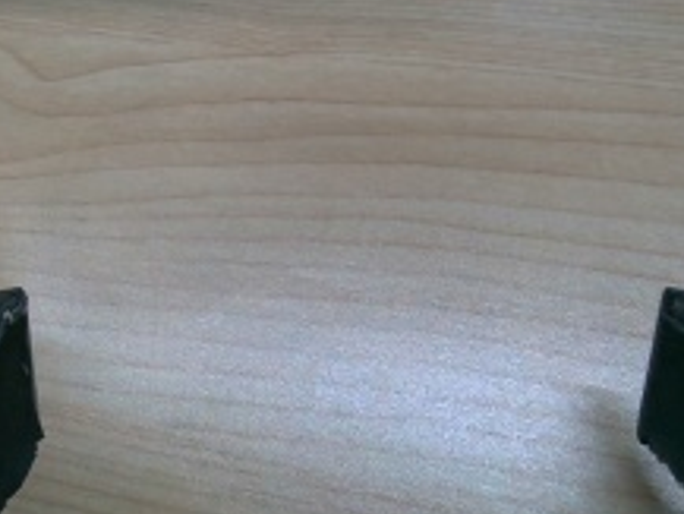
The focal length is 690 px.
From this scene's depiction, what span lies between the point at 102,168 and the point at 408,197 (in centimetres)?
6.6

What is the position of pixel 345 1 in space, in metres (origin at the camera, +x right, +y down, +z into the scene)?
(0.000, -0.060, 0.163)

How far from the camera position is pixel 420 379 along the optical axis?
0.390ft

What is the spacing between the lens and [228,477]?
11.3 cm

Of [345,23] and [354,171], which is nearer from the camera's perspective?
[354,171]

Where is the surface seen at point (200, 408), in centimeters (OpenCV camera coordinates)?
(-2.5, 2.7, 11.8)

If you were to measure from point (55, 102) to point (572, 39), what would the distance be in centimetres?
11.6

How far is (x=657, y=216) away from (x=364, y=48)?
7.0cm

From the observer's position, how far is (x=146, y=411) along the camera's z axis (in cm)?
11.9

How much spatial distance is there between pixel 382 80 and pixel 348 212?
34 mm

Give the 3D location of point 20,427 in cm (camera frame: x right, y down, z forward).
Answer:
(-4.0, 2.1, 8.0)

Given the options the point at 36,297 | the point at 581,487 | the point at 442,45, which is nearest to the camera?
the point at 581,487

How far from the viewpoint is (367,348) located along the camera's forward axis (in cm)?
12.2

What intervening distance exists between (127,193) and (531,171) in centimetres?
8.2

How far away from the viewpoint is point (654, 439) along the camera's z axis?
0.326 feet

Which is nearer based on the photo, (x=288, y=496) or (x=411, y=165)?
(x=288, y=496)

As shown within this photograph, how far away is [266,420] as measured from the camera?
4.60 inches

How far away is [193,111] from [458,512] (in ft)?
0.32

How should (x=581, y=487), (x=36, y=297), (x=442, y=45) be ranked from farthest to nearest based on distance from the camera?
(x=442, y=45), (x=36, y=297), (x=581, y=487)

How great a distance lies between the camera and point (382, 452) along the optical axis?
0.372ft

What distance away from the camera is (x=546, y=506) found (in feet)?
0.36

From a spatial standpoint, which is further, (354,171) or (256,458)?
(354,171)

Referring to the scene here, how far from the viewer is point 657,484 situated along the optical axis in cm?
11.0
